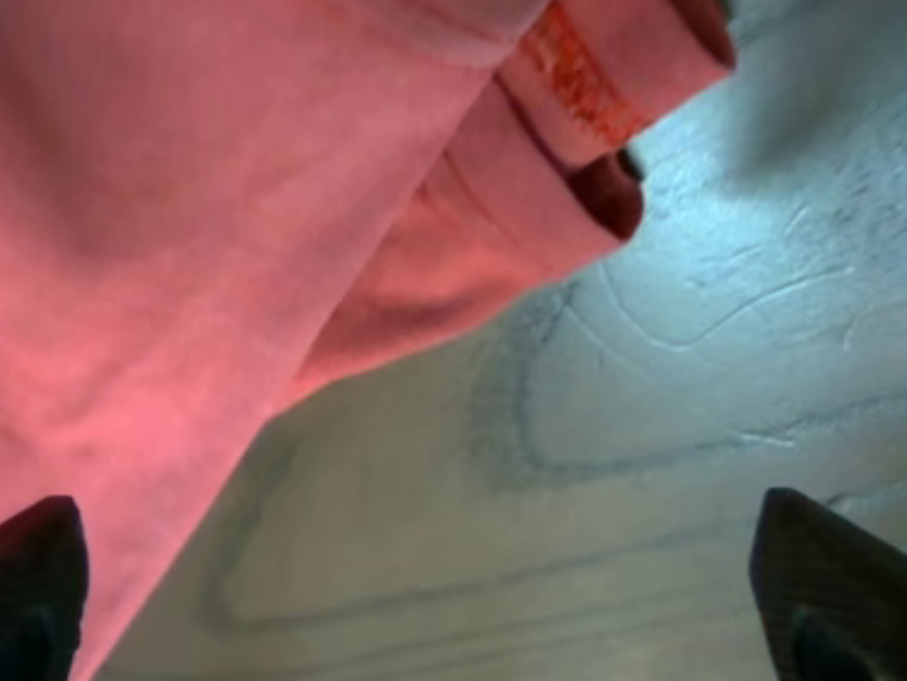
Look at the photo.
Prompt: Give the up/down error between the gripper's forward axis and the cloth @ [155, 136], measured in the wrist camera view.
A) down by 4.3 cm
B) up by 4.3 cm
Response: B

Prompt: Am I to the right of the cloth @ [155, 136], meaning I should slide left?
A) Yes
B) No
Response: A

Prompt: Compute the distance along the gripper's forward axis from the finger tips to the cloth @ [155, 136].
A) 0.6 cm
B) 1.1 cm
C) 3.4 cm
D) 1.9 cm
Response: C

